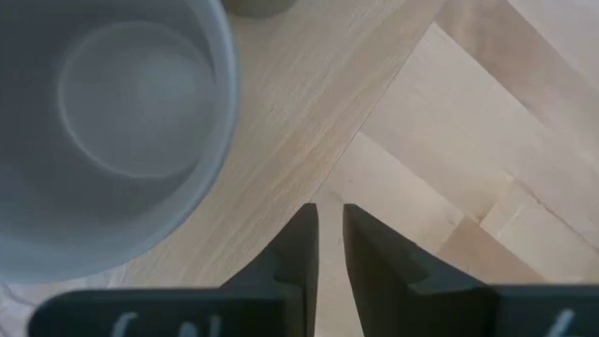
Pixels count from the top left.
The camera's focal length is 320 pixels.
**Question:** the depth at the mug at (96, 118)? Answer in a sentence.
**Answer:** The mug at (96, 118) appears at a camera distance of 16.8cm.

**Question:** Measure the mug at (96, 118) to point (250, 129), straight line. Answer in a sentence.
**Answer:** The estimated distance from point (250, 129) to the mug at (96, 118) is 7.8cm.

**Question:** Estimate the distance that separates point (508, 18) and point (322, 134). Answer in a sentence.
**Answer:** A straight line from point (508, 18) to point (322, 134) would be 17.3cm long.

